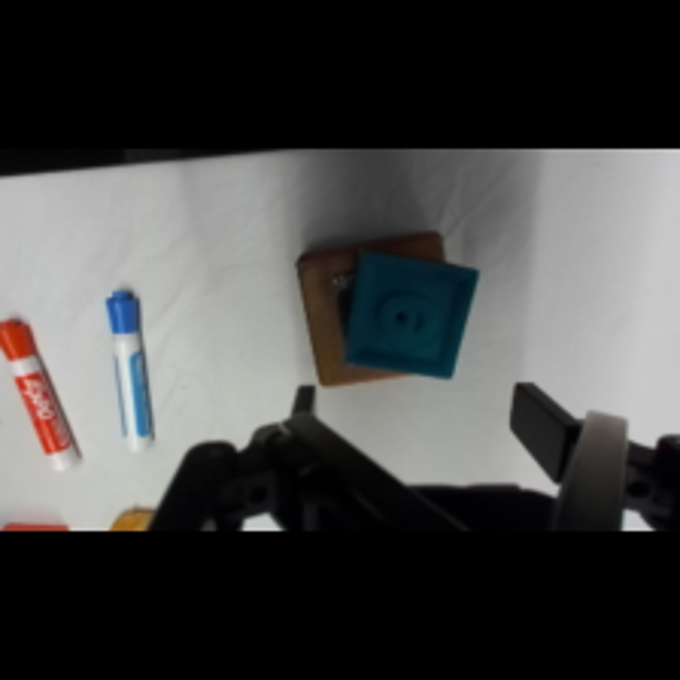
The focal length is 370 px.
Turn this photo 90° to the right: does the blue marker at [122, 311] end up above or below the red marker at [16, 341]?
below
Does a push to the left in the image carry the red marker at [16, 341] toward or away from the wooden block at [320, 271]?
away from
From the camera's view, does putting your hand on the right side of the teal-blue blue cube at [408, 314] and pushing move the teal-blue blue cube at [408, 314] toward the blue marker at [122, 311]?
yes
